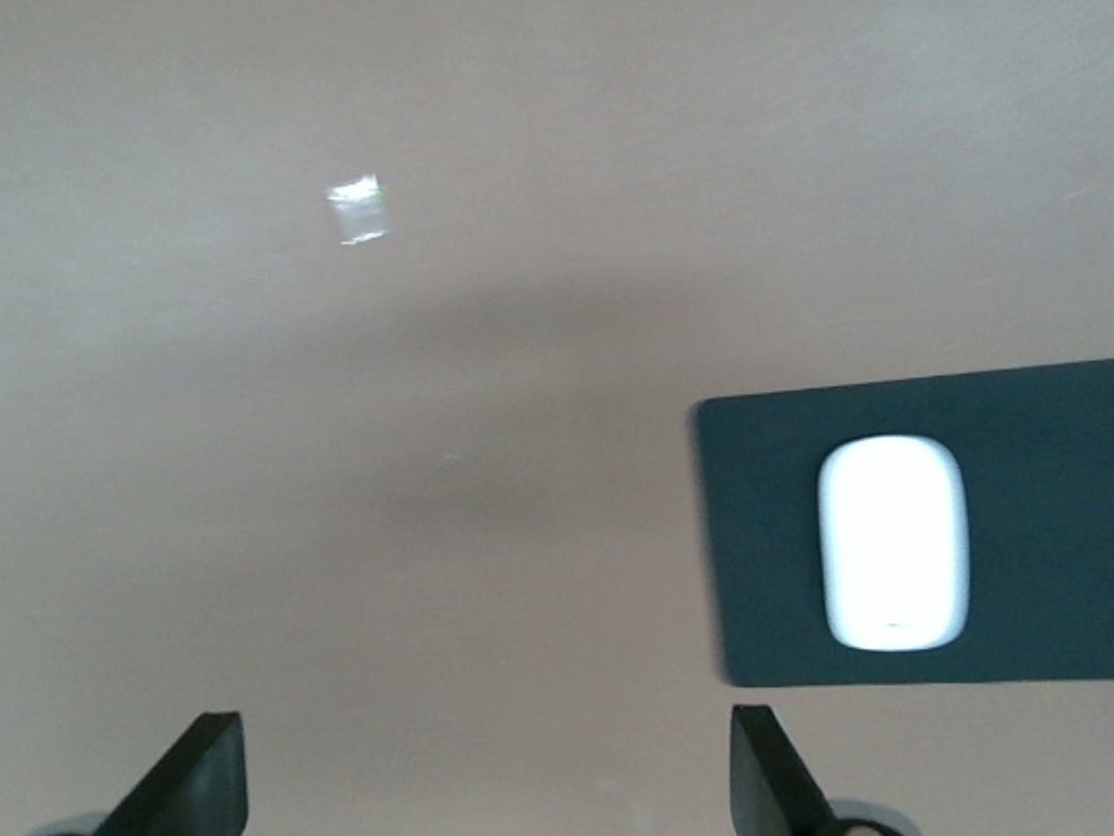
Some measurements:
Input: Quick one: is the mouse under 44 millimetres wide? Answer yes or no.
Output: No
